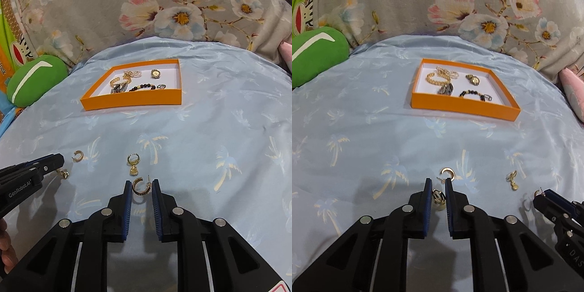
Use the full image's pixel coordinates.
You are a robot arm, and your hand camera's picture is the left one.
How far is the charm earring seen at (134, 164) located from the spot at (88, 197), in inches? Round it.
Roughly 3 in in a straight line.
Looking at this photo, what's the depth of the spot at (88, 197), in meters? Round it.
0.15 m or so.
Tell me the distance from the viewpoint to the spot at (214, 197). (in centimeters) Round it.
Estimated at 12 cm.
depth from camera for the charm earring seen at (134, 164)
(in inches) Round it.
It's 7 in away.
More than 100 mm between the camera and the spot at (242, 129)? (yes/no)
Yes.
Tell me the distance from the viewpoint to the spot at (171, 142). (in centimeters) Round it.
Approximately 18 cm.
